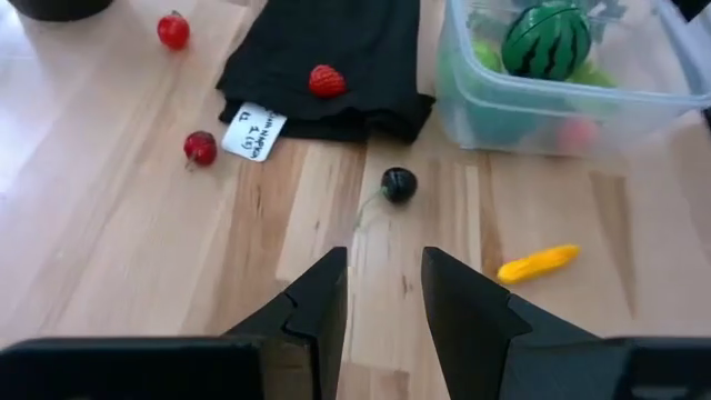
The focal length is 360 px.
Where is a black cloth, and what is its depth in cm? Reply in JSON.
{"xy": [353, 35], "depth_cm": 32.1}
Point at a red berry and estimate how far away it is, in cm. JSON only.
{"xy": [327, 81], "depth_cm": 27.7}
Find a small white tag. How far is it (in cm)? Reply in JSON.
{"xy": [258, 122], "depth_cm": 26.9}
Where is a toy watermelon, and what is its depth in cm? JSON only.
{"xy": [547, 43], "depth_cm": 24.8}
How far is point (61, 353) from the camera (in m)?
0.034
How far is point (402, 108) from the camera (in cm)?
26.2
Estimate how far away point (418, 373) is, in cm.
20.7
